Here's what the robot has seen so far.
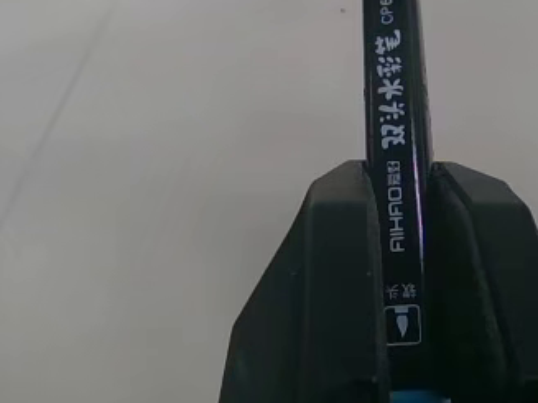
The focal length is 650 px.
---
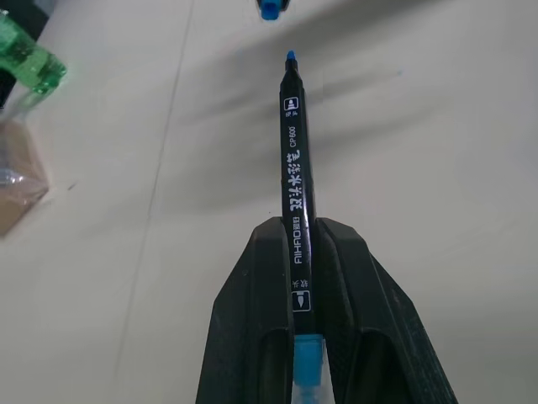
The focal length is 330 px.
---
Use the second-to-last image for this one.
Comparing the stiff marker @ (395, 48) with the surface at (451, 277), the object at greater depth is the stiff marker @ (395, 48).
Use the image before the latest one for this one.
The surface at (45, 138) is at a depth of 25.8 cm.
